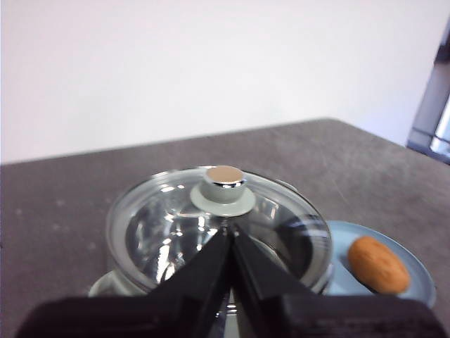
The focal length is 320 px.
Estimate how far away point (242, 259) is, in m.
0.098
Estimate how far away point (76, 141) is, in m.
0.757
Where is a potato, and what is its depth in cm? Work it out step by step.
Pixel: (378, 265)
Endpoints: (363, 282), (393, 252)
Span in the image = √((393 − 363)² + (282 − 252)²) = 42 px
Actual span ≈ 6.1 cm
Depth = focal length × actual span / span in the image = 320 × 6.1 / 42 = 46.5 cm
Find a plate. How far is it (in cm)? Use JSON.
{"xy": [414, 265], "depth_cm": 49.6}
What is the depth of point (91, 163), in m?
0.721
